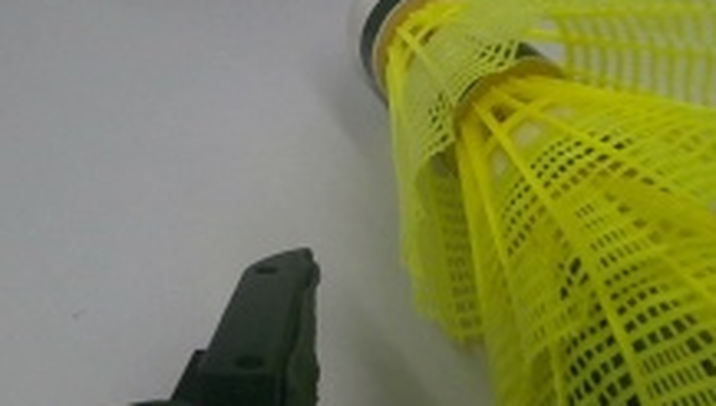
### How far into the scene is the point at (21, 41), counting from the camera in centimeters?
18.3

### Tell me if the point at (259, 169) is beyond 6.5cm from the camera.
Yes.

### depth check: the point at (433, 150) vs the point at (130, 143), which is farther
point at (130, 143)

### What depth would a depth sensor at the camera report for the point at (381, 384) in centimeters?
12.2

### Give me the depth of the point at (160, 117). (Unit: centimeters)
16.5

